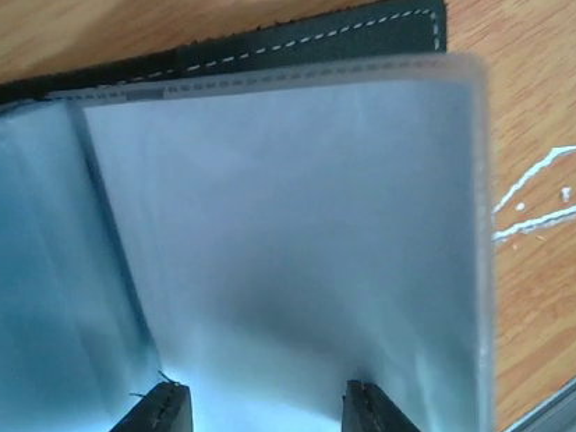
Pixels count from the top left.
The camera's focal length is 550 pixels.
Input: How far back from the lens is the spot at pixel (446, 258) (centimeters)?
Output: 7.7 centimeters.
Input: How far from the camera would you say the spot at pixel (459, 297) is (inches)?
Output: 3.1 inches.
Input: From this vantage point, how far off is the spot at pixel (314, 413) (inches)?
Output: 3.8 inches.
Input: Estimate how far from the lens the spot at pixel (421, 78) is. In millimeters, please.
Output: 68 millimeters.
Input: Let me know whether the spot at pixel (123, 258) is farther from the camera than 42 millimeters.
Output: Yes.
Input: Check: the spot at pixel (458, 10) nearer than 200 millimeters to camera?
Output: Yes.
